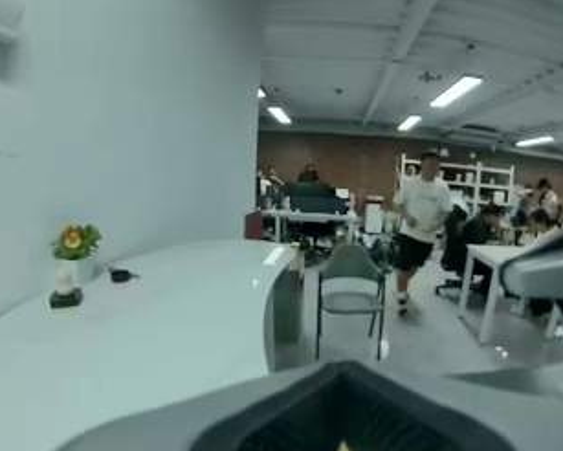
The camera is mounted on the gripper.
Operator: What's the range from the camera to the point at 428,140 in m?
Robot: 4.48 m from the camera.
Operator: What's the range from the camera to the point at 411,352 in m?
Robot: 1.81 m from the camera.
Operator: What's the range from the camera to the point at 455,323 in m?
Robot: 2.16 m from the camera.
